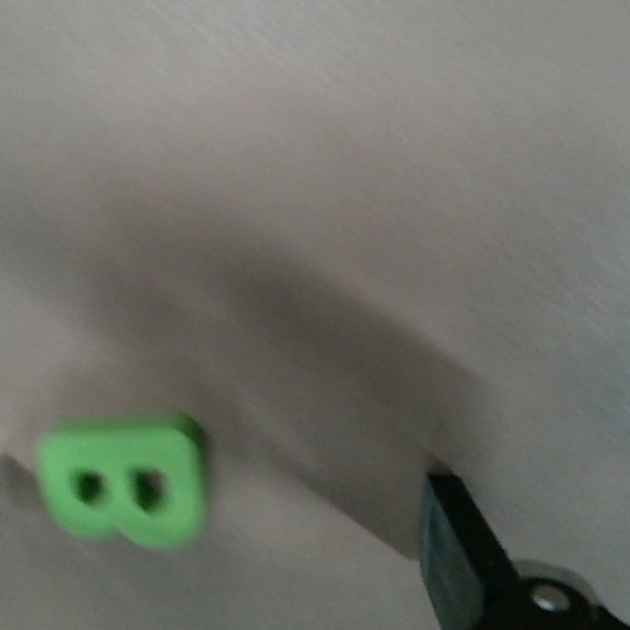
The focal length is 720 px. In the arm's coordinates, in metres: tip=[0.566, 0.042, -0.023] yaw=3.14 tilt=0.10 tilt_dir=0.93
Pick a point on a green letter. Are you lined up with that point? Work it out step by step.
Green letter: at (123, 478)
Going straight down, the gripper lands at: (209, 503)
Error right in the image ≈ -0.013 m
Error up in the image ≈ 0.019 m
Image right, in the arm's axes = (cos(yaw), sin(yaw)) = (cos(3.14), sin(3.14)) = (-1.000, 0.002)
Image up, in the arm's axes = (-sin(yaw), cos(yaw)) = (-0.002, -1.000)
Move = error right * image right + error up * image up = -0.013 * (-1.000, 0.002) + 0.019 * (-0.002, -1.000) = (0.013, -0.019) m
Target = tip + move = (0.566, 0.042) + (0.013, -0.019) = (0.579, 0.023) m
Length of the move = sqrt(0.013^2 + (-0.019)^2) = 0.023 m
Lined up (within 0.02 m)? 0.023 >= 0.02, so no
